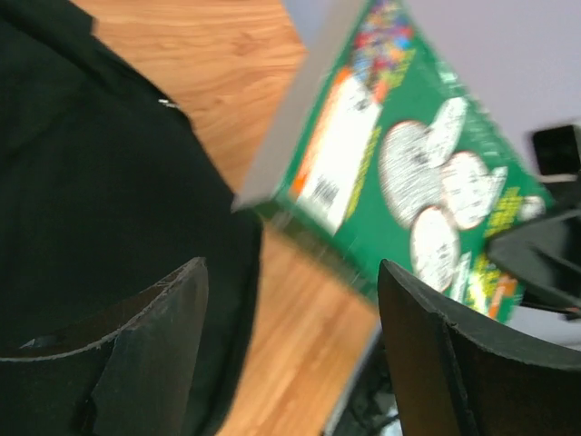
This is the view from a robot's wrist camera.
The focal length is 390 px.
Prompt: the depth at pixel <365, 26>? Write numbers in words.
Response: seventeen centimetres

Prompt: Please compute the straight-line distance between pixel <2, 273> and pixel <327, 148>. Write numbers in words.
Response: twenty centimetres

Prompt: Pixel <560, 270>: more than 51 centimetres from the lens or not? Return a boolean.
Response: false

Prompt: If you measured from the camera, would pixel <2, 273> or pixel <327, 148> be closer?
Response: pixel <327, 148>

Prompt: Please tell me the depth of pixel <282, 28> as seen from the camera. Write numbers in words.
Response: sixty-two centimetres

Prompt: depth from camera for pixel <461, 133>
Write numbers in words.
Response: twenty-one centimetres

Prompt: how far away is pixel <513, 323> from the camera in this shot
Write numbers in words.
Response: seventy-five centimetres

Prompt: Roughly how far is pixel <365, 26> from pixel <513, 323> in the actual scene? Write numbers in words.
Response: seventy-six centimetres

